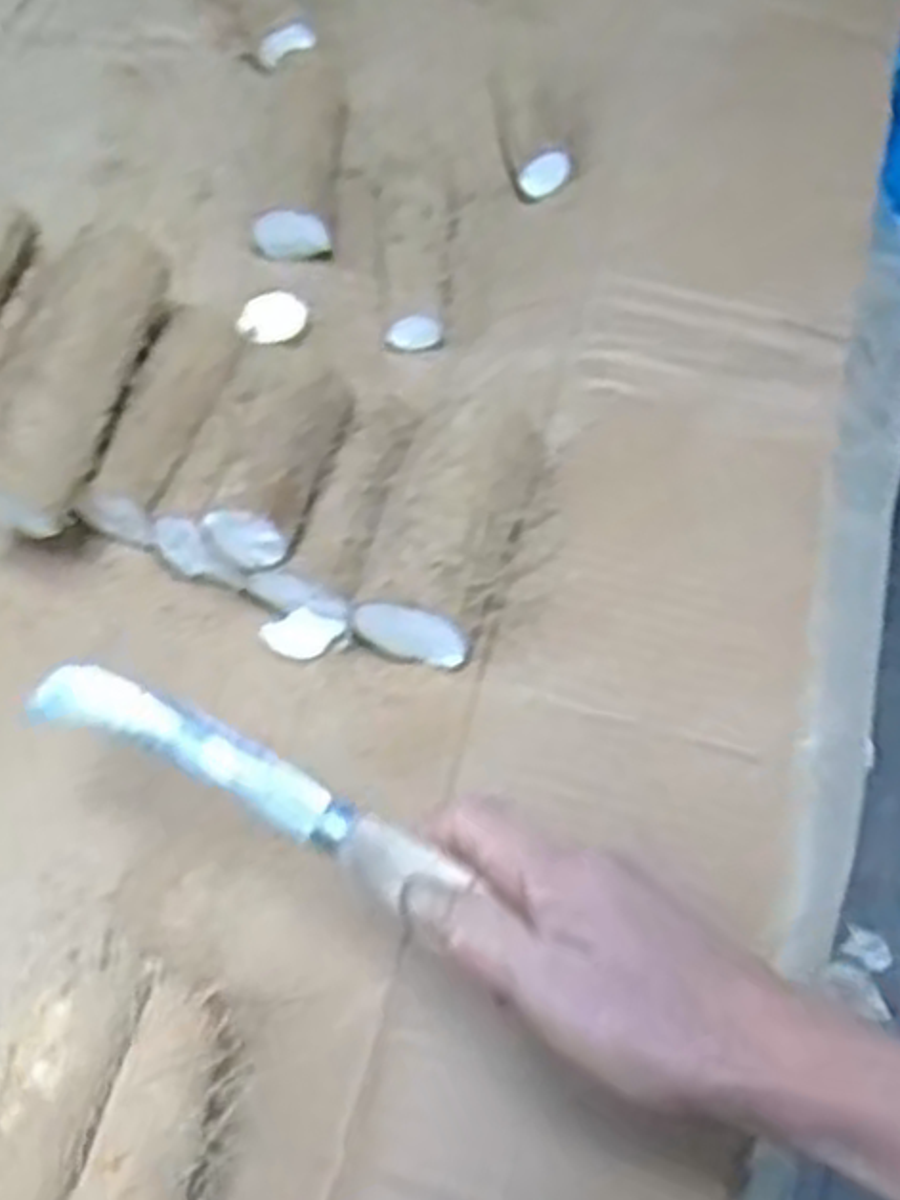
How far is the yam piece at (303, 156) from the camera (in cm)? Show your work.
Opposite edges: (309, 52), (290, 262)
Actual size ~ 11.1 cm
Size in pixels = sqrt((309 - 290)**2 + (262 - 52)**2) = 211 px
Focal length ~ 1310 px
Depth = focal length * actual size / size in pixels = 1310 * 11.1 / 211 = 68.9 cm
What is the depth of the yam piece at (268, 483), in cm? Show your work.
Opposite edges: (323, 369), (239, 570)
Actual size ~ 9.1 cm
Size in pixels = sqrt((323 - 239)**2 + (570 - 369)**2) = 218 px
Depth = focal length * actual size / size in pixels = 1310 * 9.1 / 218 = 54.7 cm
